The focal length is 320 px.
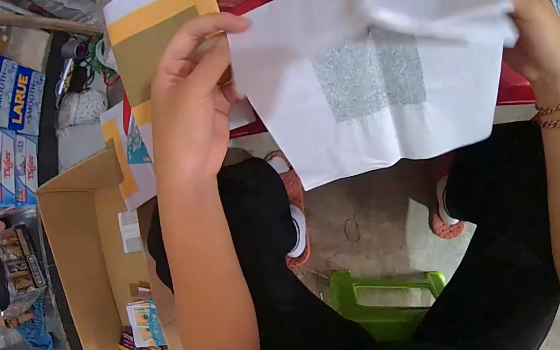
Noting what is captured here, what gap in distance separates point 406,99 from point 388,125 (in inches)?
1.11

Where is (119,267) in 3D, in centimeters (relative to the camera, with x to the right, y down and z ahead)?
(-56.7, 29.0, 96.2)

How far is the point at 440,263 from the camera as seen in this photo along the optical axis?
0.70 m

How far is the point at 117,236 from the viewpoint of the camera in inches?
39.43

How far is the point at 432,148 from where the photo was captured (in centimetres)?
24.6

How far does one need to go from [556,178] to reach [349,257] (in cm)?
59.0

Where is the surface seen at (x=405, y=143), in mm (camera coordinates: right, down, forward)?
(103, -28, 247)

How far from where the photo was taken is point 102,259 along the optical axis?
88.0 centimetres

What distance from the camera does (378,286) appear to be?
0.73 m

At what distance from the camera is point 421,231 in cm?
71.1

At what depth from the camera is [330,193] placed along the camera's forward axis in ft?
2.49

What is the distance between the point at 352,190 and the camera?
2.448 ft

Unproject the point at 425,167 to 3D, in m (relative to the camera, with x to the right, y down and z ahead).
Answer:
(0.346, -0.024, 0.705)

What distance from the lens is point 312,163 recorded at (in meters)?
0.27
